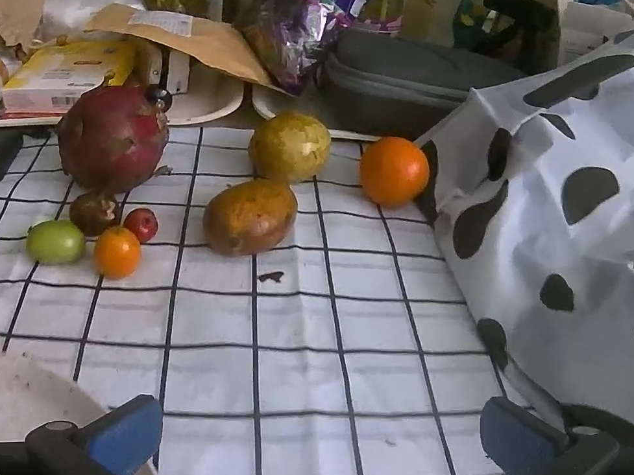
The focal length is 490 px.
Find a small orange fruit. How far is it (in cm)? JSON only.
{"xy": [395, 169], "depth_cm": 33.3}
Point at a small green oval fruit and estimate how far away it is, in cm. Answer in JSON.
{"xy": [53, 242], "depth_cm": 25.7}
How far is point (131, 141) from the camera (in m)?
0.29
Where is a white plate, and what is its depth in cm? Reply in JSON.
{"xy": [2, 397], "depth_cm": 18.4}
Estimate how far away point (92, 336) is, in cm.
23.9
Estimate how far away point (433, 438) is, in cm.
23.1
